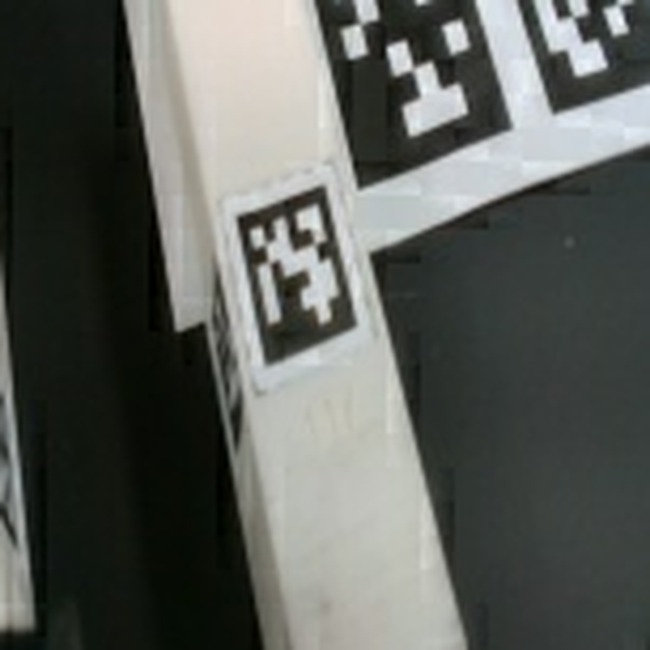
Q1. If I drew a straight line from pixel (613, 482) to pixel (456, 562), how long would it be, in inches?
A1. I'd say 1.8in.

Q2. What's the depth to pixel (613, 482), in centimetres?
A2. The camera is 16.9cm from pixel (613, 482).

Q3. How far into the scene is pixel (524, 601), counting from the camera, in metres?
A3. 0.156m, roughly.

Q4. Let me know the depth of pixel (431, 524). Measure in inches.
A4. Roughly 4.9in.

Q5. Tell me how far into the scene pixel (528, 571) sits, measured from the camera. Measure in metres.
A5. 0.158m.

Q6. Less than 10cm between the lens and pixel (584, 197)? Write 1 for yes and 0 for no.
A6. 0

